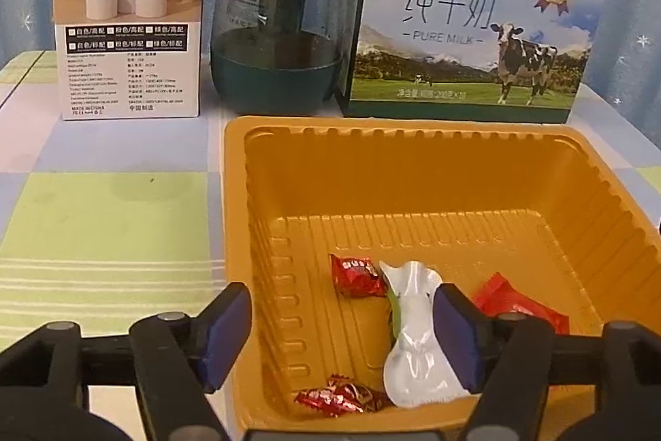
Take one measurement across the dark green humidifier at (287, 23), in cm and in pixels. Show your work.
True size ≈ 12.3 cm
Edge pixels: (213, 19), (349, 27)
Size in the image = √((349 - 213)² + (27 - 19)²) = 136 px
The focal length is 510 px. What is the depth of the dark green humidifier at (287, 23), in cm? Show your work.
Distance = focal length × true size / size in the image = 510 × 12.3 / 136 = 46.1 cm
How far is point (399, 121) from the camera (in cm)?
34.6
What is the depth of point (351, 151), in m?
0.340
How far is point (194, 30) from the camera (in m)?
0.419
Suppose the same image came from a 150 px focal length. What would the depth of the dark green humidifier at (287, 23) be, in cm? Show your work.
Distance = focal length × true size / size in the image = 150 × 12.3 / 136 = 13.6 cm
